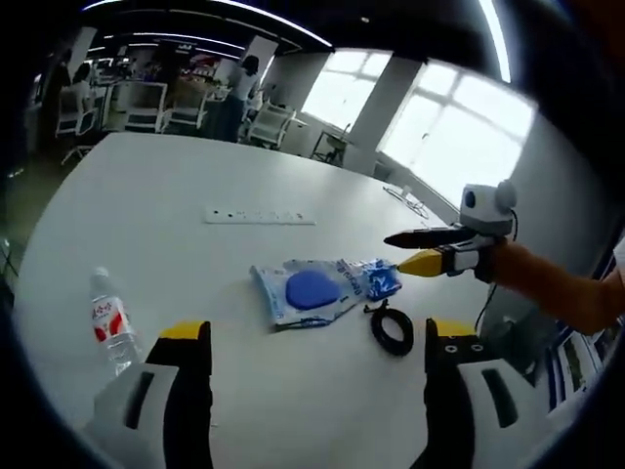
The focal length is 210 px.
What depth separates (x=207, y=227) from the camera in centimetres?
36.6

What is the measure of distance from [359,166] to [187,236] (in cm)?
145.1

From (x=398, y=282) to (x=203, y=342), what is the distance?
0.48 metres

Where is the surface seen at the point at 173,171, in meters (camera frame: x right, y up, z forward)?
(-0.407, 0.170, 0.455)

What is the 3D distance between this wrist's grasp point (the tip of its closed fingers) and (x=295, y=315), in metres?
0.18

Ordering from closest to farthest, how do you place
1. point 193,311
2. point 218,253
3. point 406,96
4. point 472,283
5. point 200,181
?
point 193,311
point 218,253
point 200,181
point 472,283
point 406,96

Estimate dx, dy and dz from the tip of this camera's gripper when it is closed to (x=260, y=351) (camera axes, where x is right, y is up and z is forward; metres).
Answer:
(-0.074, -0.106, 0.106)

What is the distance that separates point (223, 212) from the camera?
423 millimetres

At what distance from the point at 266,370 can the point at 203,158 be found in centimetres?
65.5

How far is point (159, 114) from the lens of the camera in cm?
148.3

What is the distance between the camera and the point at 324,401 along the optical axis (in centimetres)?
20.1

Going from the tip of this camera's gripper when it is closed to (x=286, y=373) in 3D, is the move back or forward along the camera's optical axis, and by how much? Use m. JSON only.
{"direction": "forward", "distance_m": 0.093}

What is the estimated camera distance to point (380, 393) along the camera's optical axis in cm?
23.3

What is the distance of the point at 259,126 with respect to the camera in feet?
8.14

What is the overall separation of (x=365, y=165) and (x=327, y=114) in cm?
245.8

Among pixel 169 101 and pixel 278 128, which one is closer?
pixel 169 101

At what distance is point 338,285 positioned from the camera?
15.20 inches

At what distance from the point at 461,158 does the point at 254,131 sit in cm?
266.2

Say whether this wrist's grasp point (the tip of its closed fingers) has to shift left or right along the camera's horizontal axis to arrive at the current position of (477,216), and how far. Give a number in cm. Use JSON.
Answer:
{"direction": "right", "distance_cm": 20.7}

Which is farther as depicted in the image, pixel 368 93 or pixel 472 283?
pixel 368 93

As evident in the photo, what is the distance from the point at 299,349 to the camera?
0.26m

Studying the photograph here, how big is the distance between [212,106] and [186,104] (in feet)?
1.27

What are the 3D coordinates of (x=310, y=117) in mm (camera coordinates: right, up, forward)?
(-163, 2276, 3646)

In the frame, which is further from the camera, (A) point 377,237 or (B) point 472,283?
(B) point 472,283

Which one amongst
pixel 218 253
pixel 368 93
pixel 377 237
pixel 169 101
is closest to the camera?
pixel 218 253

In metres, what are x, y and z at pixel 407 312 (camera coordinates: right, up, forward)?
(0.209, -0.187, 0.422)

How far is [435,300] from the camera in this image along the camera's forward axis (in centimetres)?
51.2
